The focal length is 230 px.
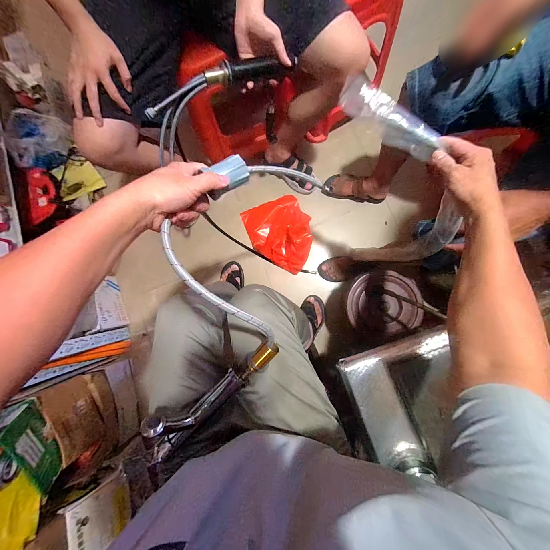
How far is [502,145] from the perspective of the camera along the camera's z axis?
1.804ft

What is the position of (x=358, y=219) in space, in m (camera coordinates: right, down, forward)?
(0.383, -0.254, 1.069)

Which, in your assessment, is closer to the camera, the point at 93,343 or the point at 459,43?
the point at 459,43

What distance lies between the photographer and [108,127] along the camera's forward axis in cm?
55.7

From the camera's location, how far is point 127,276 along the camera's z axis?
3.587ft

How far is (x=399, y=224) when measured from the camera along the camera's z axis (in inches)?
39.57

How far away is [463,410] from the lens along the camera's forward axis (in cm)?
25.7

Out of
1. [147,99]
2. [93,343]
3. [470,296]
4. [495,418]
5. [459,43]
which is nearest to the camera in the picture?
[495,418]

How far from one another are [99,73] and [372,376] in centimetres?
90.0

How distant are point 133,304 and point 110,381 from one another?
1.113 ft

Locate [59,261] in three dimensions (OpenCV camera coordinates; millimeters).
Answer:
(-204, -13, 221)

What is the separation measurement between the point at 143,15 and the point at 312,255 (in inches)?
35.88

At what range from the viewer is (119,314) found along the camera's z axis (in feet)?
3.386

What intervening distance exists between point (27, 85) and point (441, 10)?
196.0 centimetres

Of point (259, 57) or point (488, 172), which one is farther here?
point (259, 57)

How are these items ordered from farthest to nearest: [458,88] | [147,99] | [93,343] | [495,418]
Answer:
1. [93,343]
2. [147,99]
3. [458,88]
4. [495,418]

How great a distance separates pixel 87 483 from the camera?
2.476 ft

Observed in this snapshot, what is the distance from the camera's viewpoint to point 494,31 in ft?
1.418

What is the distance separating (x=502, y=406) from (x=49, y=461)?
979mm

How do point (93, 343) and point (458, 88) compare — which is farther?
point (93, 343)

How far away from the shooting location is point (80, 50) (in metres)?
0.487

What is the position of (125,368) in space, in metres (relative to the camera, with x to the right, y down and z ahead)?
(-0.648, 0.408, 1.017)

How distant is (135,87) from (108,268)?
1.790 feet
